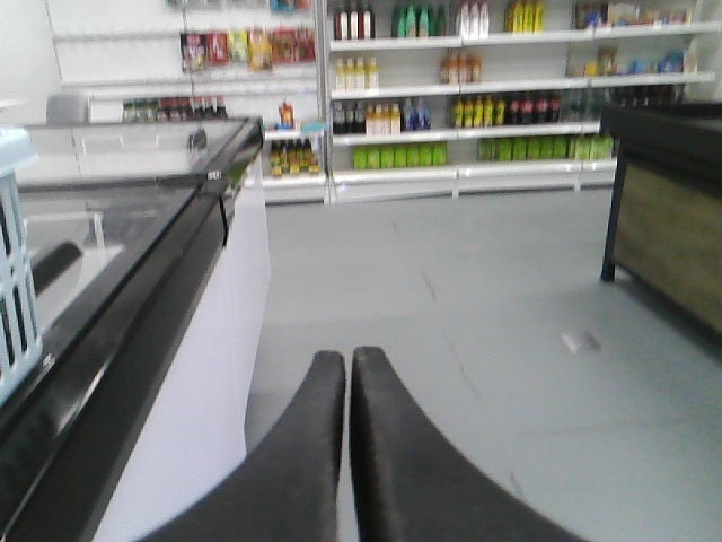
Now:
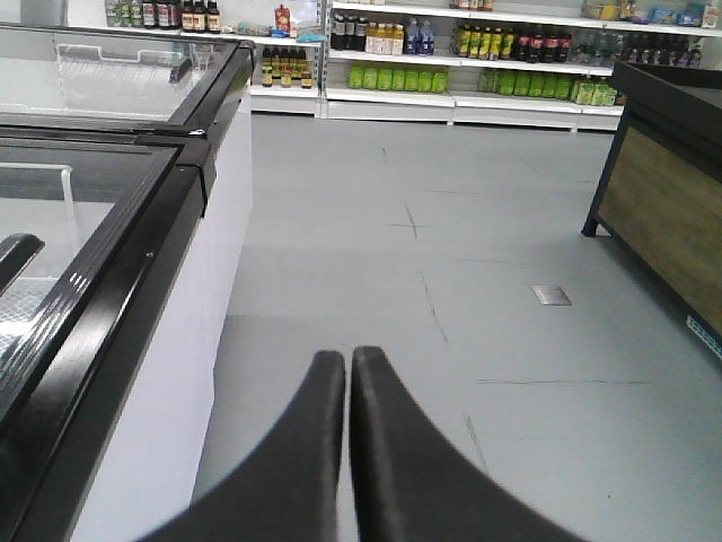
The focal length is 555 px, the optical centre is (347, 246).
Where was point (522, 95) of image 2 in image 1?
[521, 159]
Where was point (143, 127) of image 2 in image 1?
[166, 176]
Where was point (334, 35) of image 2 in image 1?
[335, 123]
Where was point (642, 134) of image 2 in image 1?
[642, 169]
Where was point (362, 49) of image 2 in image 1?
[363, 132]
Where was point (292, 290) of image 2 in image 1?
hidden
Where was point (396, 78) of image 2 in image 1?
[398, 156]
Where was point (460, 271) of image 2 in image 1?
[483, 323]
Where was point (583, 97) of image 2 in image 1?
[581, 155]
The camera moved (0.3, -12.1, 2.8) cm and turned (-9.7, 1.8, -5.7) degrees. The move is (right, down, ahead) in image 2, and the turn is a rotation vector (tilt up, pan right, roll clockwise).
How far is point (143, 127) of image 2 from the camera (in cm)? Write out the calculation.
In image 1: (166, 176)
Lens distortion: small
Without the rotation = (166, 176) rotated by (9.7, -1.8, 5.7) degrees = (152, 57)
Parallax in y = 57 - 127 = -70 px
Pixels from centre = 57 - 246 = -189 px
Depth = (focal length * move down - pixels from centre * move ahead) / parallax = (555 * (-12.1) - (-189) * 2.8) / (-70) = (-6715.5 - (-529.2)) / (-70) = -6186.3 / (-70) = 88.4 cm
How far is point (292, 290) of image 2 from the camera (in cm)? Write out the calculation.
In image 1: hidden, so can't triangulate
Depth by eye: about 199.6 cm
